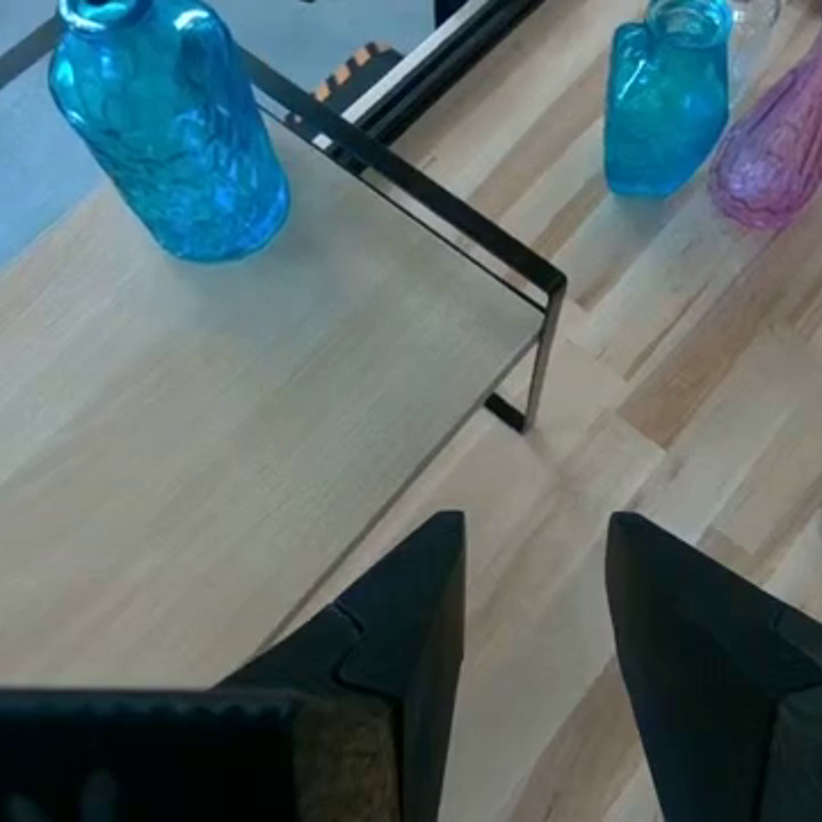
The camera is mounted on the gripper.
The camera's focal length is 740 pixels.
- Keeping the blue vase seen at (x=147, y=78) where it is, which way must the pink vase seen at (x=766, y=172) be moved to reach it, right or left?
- Left
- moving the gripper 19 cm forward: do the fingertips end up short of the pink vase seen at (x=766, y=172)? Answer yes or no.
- Yes
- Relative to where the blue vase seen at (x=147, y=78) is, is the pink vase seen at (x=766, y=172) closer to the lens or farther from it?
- Farther
